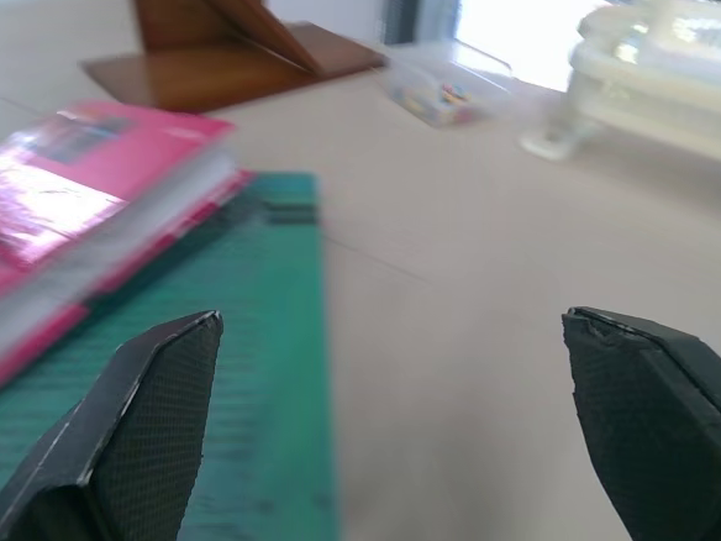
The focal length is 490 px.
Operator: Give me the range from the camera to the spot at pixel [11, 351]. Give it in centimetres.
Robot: 19.1 cm
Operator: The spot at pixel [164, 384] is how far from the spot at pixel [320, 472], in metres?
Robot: 0.117 m
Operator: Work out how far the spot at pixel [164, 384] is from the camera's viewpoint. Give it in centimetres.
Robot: 7.2 cm
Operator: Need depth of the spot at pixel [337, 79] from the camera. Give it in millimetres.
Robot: 504 mm
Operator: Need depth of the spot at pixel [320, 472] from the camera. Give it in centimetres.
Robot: 17.4 cm
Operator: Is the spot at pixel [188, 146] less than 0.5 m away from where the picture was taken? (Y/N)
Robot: Y
